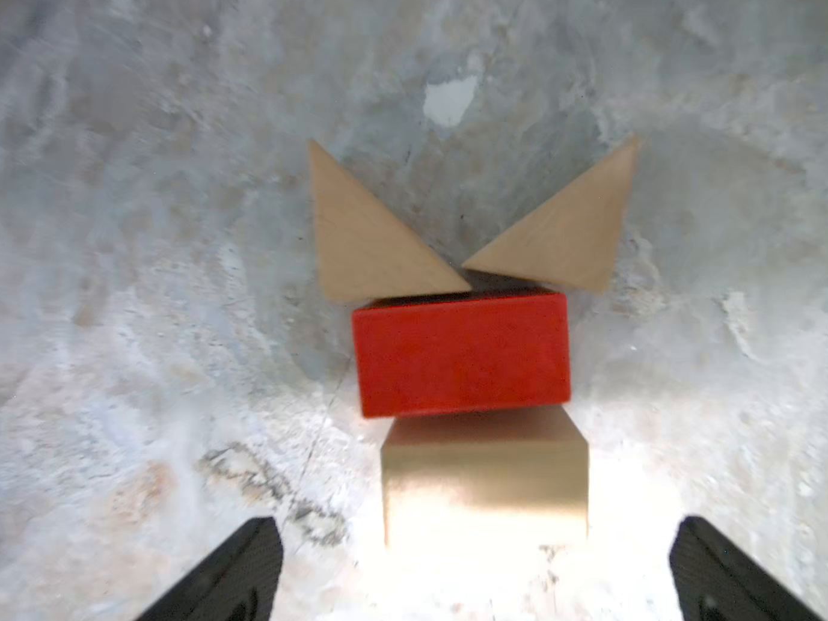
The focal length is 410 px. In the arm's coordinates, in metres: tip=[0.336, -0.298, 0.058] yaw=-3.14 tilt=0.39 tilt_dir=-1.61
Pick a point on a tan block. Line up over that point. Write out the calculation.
Tan block: at (483, 477)
Where the gripper would land: (470, 488)
Offset right in the image ≈ 0.003 m
Offset up in the image ≈ 0.003 m
Image right, in the arm's axes = (cos(yaw), sin(yaw)) = (cos(-3.14), sin(-3.14)) = (-1.000, -0.002)
Image up, in the arm's axes = (-sin(yaw), cos(yaw)) = (0.002, -1.000)
Move = offset right · image right + offset up · image up = 0.003 · (-1.000, -0.002) + 0.003 · (0.002, -1.000) = (-0.003, -0.003) m
New position = tip + move = (0.336, -0.298) + (-0.003, -0.003) = (0.333, -0.301) m
Distance to move = √((-0.003)² + (-0.003)²) = 0.004 m
Already lined up (within 0.02 m)? 0.004 < 0.02, so yes
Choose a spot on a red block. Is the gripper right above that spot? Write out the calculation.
Red block: at (461, 350)
Where the gripper would land: (470, 488)
Offset right in the image ≈ -0.003 m
Offset up in the image ≈ 0.037 m
Image right, in the arm's axes = (cos(yaw), sin(yaw)) = (cos(-3.14), sin(-3.14)) = (-1.000, -0.002)
Image up, in the arm's axes = (-sin(yaw), cos(yaw)) = (0.002, -1.000)
Move = offset right · image right + offset up · image up = -0.003 · (-1.000, -0.002) + 0.037 · (0.002, -1.000) = (0.003, -0.037) m
New position = tip + move = (0.336, -0.298) + (0.003, -0.037) = (0.339, -0.335) m
Distance to move = √(0.003² + (-0.037)²) = 0.037 m
Lined up (within 0.02 m)? 0.037 ≥ 0.02, so no
